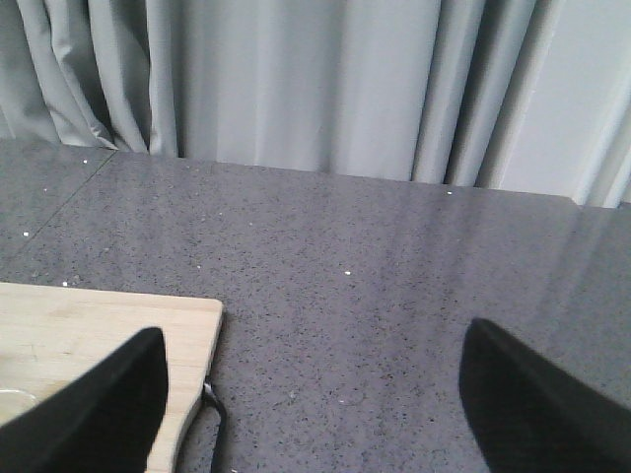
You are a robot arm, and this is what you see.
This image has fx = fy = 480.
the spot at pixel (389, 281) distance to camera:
50.3 cm
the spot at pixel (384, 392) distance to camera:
37.9 cm
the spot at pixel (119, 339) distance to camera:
37.4 cm
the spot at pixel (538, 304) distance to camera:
49.6 cm
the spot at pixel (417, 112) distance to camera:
66.8 cm
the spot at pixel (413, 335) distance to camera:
43.8 cm
